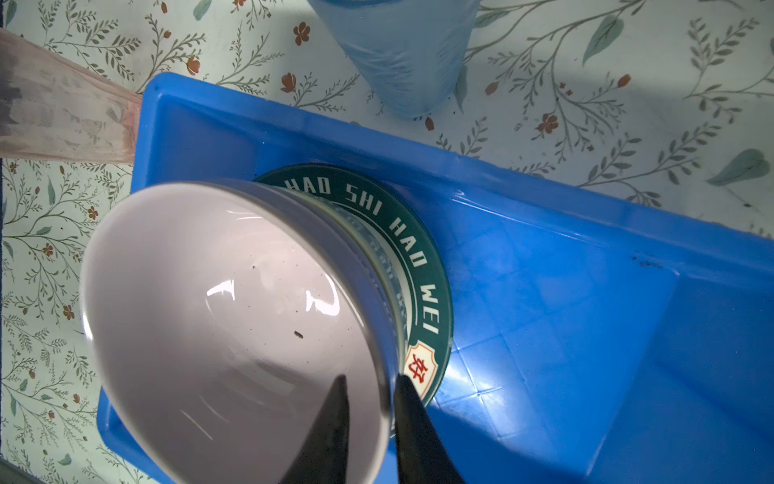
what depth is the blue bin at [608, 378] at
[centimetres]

19.5 centimeters

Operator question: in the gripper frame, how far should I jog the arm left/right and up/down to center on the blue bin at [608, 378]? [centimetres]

Right 17.2 centimeters; down 8.6 centimeters

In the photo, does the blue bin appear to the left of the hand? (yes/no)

No

